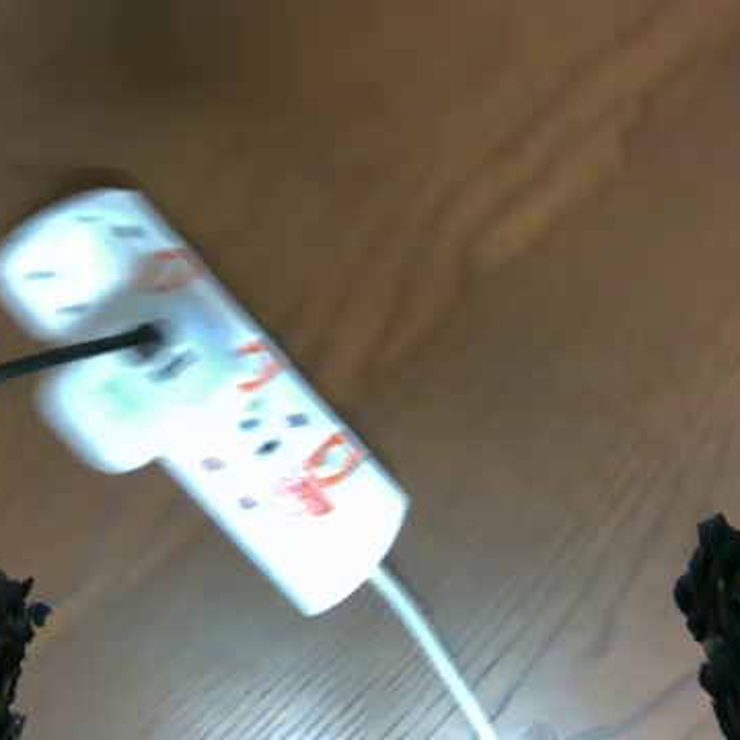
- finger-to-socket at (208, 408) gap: 192 millimeters.
